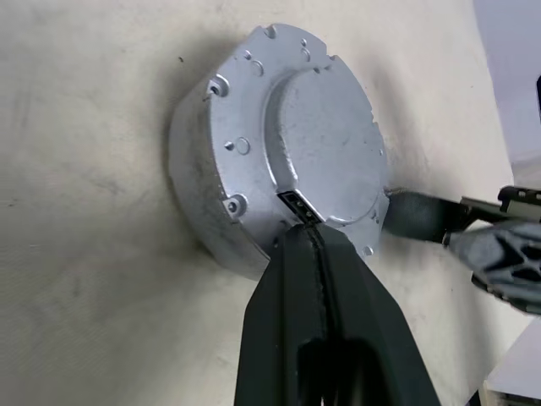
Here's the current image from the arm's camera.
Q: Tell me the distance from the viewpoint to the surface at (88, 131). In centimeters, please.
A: It's roughly 10.1 centimeters from the lens.
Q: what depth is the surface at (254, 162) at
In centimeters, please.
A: It's about 9.9 centimeters away.
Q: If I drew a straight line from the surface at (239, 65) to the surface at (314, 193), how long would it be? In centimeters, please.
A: About 4.6 centimeters, straight-line.
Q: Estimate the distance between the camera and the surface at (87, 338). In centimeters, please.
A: About 9.4 centimeters.
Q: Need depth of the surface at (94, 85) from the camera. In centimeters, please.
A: 10.3 centimeters or so.
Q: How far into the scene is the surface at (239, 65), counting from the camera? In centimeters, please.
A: Roughly 10.1 centimeters from the viewpoint.
